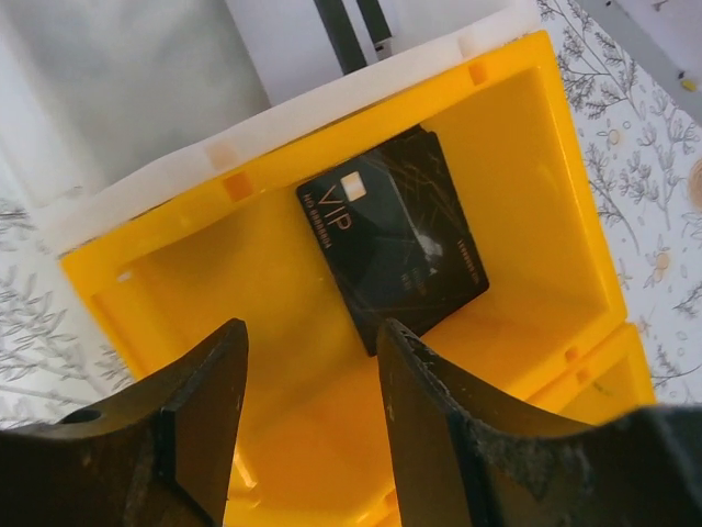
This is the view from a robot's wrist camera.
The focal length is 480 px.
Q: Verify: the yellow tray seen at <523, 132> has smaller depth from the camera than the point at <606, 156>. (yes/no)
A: yes
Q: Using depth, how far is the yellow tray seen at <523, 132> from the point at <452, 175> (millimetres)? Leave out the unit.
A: 55
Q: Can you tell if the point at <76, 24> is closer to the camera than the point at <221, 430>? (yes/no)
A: no
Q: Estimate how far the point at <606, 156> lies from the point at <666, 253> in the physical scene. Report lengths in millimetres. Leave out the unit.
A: 87
